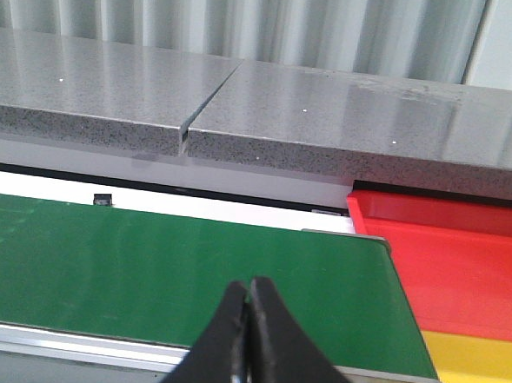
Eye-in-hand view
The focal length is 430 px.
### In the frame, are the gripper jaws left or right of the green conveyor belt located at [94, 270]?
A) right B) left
A

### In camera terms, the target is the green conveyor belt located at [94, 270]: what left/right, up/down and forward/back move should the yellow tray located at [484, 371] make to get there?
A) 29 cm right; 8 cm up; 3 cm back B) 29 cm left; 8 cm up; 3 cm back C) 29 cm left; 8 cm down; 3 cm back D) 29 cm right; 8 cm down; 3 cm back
B

